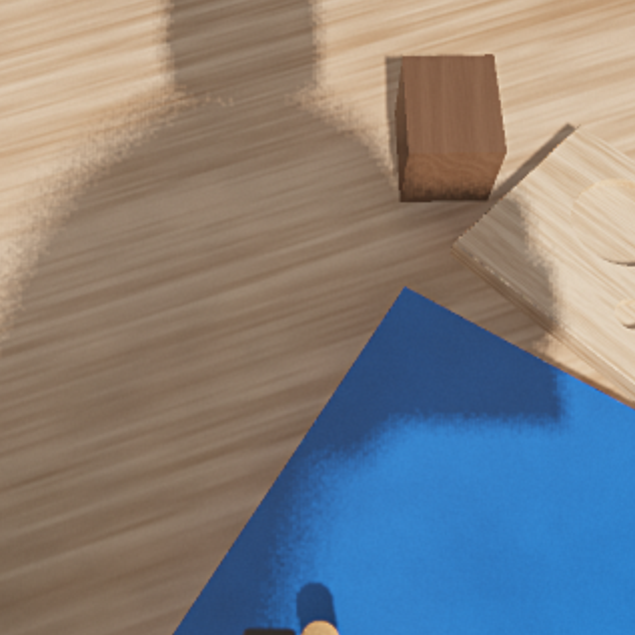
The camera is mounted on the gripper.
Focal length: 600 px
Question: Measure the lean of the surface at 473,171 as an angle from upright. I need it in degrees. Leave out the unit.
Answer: 0

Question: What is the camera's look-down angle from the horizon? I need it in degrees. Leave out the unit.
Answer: 64

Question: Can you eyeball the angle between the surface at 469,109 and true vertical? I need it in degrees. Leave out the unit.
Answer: 90

